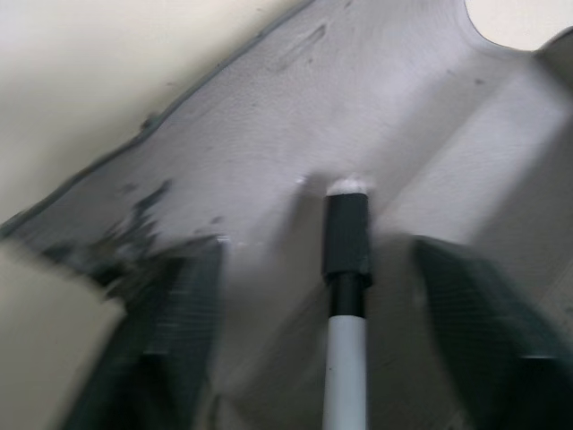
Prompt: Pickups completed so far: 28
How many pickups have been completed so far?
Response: 28 pickups

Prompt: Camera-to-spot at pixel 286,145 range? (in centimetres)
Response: 11.5

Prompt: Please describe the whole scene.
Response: A slim object with a white body and a black end lies on a scuffed grey surface that looks like the inside of a tray or bin. Two blurry dark gripper fingers are on either side of it. A pale cream surface shows beyond the grey edge, which has dark marks on it.

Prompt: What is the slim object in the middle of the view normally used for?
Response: Probably writing or marking

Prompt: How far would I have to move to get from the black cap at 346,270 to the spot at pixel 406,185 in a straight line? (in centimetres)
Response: 4.3

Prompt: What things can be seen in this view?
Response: A black-and-white pen-like object, a grey tray-like surface, two dark gripper fingers

